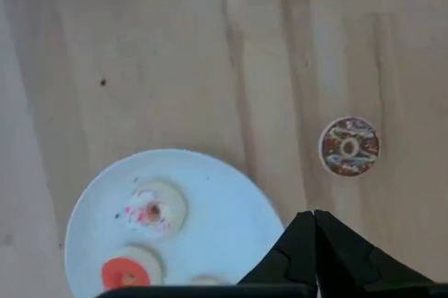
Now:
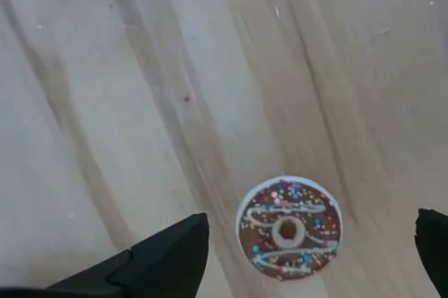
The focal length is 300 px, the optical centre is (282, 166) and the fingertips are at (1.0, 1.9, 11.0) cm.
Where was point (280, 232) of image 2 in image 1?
[344, 147]
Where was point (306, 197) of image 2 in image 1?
[364, 127]
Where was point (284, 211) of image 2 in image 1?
[351, 133]
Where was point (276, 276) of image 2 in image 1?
[338, 170]
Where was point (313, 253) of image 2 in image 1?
[362, 160]
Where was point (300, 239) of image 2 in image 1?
[355, 152]
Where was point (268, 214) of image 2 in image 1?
[342, 133]
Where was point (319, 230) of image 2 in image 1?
[367, 147]
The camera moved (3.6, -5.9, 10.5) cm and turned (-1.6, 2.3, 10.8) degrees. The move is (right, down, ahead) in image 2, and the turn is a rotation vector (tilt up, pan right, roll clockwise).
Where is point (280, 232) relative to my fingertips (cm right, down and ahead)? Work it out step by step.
Match in image 1: (344, 147)
Lens distortion: small
Corrected for the turn = (344, 147) rotated by (1.6, -2.3, -10.8) degrees = (326, 129)
Disparity in y = 129 - 232 = -103 px
Pixels from centre = 129 - 166 = -37 px
Depth = (focal length * move down - pixels from centre * move ahead) / disparity = (300 * (-5.9) - (-37) * 10.5) / (-103) = (-1770 - (-388.5)) / (-103) = -1381.5 / (-103) = 13.4 cm
Right of the camera = (x - centre x) * depth / focal length = (280 - 282) * 13.4 / 300 = -0.1 cm
Down from the camera = (y - centre y) * depth / focal length = (232 - 166) * 13.4 / 300 = 2.9 cm
From the fingertips = (right, down, depth) - fingertips = (-0.1, 2.9, 13.4) - (1.0, 1.9, 11.0) = (-1.1, 1.0, 2.4) cm
Between the fingers? no
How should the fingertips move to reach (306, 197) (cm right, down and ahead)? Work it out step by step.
Match in image 1: (364, 127)
Lens distortion: small
Corrected for the turn = (364, 127) rotated by (1.6, -2.3, -10.8) degrees = (342, 105)
Disparity in y = 105 - 197 = -92 px
Pixels from centre = 105 - 166 = -61 px
Depth = (focal length * move down - pixels from centre * move ahead) / disparity = (300 * (-5.9) - (-61) * 10.5) / (-92) = (-1770 - (-640.5)) / (-92) = -1129.5 / (-92) = 12.3 cm
Right of the camera = (x - centre x) * depth / focal length = (306 - 282) * 12.3 / 300 = 1.0 cm
Down from the camera = (y - centre y) * depth / focal length = (197 - 166) * 12.3 / 300 = 1.3 cm
From the fingertips = (right, down, depth) - fingertips = (1.0, 1.3, 12.3) - (1.0, 1.9, 11.0) = (0.0, -0.6, 1.3) cm
Between the fingers? maybe
